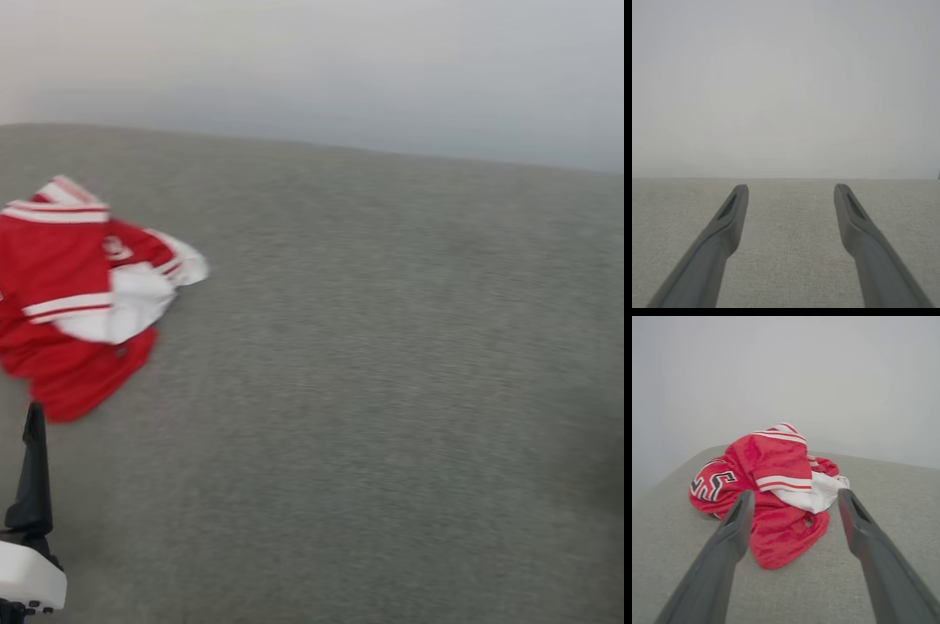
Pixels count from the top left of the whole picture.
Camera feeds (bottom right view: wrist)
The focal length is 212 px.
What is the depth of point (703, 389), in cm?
61.5
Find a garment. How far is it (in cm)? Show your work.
Position in the image: (773, 496)
Opposite edges: (726, 450), (821, 536)
Span in pixels = sqrt((821 - 726)^2 + (536 - 450)^2) = 128 px
Physical span: about 17.1 cm
Distance from the camera = focal length * physical span / span in pixels = 212 * 17.1 / 128 = 28.3 cm
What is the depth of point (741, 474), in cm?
27.8
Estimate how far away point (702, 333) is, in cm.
53.5
